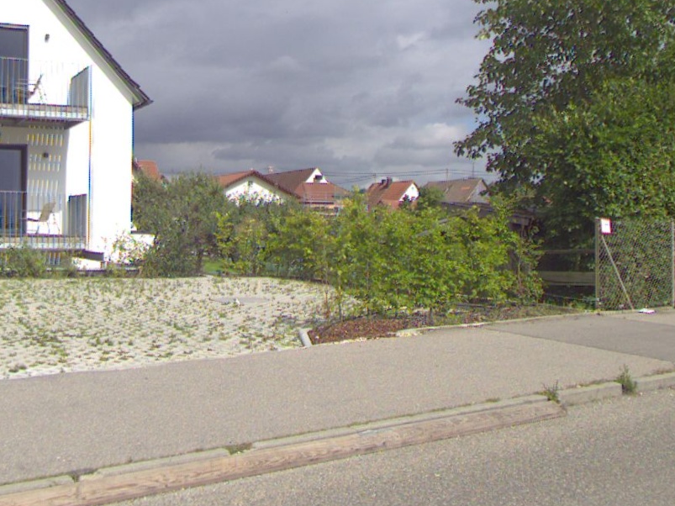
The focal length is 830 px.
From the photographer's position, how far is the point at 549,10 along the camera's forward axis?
1525 cm

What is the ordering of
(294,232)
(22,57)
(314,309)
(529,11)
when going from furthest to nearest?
(22,57), (294,232), (529,11), (314,309)

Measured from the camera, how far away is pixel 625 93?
45.3 ft

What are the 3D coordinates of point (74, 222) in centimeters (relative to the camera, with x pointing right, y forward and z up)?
(-625, 1898, 68)

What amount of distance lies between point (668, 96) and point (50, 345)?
10559 mm

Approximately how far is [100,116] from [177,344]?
1382cm

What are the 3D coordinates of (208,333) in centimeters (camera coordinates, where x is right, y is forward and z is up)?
(-141, 898, -85)

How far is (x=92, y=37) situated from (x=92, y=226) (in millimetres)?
4639

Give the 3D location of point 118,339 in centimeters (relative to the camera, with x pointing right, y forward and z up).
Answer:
(-221, 816, -85)

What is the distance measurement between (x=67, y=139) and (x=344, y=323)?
513 inches

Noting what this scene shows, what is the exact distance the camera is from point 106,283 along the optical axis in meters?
13.6

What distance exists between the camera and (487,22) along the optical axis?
15056 millimetres

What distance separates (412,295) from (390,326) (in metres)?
1.26

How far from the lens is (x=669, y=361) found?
8323mm

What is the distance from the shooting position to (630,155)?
1328cm

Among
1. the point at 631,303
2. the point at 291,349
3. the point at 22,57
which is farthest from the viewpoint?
the point at 22,57

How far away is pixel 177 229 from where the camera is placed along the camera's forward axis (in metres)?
17.3

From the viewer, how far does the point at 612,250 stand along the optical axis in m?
13.1

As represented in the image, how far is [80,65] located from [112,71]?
204cm

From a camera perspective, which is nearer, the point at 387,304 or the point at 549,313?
the point at 387,304

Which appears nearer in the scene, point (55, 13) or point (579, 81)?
point (579, 81)

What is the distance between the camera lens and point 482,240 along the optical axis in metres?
11.8

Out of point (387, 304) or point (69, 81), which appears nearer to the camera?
point (387, 304)
